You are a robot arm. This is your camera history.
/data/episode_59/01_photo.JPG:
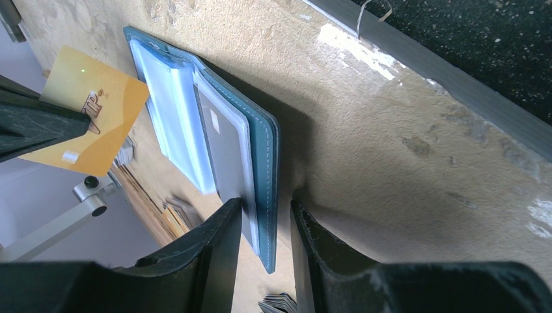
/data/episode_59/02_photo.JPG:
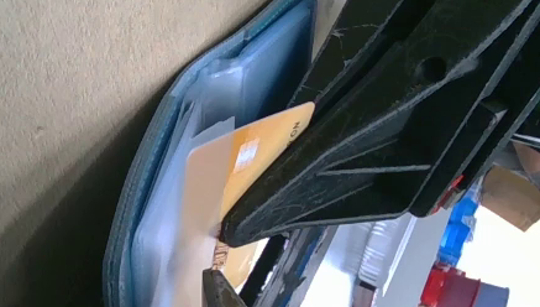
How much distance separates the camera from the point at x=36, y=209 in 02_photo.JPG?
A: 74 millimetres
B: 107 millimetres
B
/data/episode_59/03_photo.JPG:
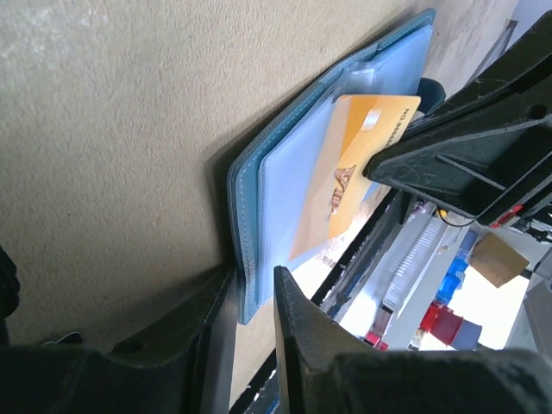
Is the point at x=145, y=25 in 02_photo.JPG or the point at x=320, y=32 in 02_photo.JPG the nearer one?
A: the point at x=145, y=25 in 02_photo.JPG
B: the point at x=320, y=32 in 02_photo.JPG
A
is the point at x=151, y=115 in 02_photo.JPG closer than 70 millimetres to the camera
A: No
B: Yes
A
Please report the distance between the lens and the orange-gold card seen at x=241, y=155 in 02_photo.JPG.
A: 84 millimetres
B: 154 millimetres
B
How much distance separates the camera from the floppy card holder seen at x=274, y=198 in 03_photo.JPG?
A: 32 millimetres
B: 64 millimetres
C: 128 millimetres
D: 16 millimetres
C
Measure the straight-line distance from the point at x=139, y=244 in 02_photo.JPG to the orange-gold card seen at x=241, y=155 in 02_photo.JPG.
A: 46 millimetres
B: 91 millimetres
A
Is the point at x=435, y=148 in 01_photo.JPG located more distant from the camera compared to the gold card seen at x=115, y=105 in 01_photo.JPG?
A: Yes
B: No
B
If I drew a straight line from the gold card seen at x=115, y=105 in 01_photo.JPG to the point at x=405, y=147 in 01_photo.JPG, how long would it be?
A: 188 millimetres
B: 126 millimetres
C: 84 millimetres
A
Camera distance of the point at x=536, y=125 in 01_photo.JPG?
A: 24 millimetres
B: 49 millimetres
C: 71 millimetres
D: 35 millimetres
C
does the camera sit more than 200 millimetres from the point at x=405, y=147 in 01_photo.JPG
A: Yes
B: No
B
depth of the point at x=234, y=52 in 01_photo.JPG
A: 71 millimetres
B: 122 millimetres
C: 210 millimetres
B
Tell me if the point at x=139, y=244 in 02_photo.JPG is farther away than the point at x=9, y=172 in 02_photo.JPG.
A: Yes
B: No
A
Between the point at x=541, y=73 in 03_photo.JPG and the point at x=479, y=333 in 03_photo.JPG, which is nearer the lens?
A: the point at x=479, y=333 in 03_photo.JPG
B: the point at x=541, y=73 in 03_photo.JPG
B
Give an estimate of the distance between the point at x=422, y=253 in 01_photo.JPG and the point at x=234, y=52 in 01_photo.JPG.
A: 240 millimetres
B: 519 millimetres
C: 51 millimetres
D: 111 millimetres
D
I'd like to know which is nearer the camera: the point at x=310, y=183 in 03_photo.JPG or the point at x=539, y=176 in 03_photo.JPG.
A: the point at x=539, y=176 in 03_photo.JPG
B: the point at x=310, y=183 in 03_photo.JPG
B
